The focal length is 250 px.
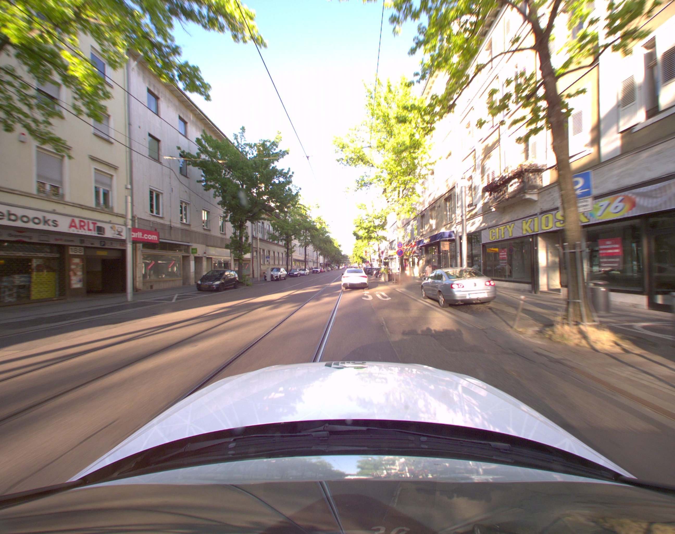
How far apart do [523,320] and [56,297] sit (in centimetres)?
2025

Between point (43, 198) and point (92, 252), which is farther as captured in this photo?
point (92, 252)

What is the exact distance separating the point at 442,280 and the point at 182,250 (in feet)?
74.2

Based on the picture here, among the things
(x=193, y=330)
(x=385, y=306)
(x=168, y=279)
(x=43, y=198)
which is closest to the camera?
(x=193, y=330)

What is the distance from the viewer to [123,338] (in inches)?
244

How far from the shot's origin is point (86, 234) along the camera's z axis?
39.7 feet

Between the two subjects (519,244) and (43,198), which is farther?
(519,244)

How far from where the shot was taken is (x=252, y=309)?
981 centimetres

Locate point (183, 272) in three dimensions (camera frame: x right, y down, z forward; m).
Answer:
(-14.31, 0.60, 22.78)

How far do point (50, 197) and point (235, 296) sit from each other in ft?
32.1

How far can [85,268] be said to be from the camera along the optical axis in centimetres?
1371

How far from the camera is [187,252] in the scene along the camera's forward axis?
74.8 feet

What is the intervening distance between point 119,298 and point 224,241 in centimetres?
1502

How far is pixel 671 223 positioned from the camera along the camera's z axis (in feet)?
21.5

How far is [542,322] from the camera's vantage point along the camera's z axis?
6288mm

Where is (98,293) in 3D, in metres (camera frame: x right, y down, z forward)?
(-15.86, 1.81, 16.45)

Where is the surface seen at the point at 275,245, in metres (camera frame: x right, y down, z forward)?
(-12.89, -3.82, 48.97)

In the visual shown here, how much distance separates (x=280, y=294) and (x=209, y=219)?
1582cm

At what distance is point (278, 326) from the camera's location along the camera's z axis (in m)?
6.74

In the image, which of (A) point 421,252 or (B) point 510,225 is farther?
(A) point 421,252

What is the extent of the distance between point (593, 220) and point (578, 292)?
5282 millimetres

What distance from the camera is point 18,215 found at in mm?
9644

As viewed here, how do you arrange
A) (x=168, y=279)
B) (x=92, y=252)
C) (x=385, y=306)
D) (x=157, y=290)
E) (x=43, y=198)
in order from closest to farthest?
(x=385, y=306), (x=43, y=198), (x=92, y=252), (x=157, y=290), (x=168, y=279)
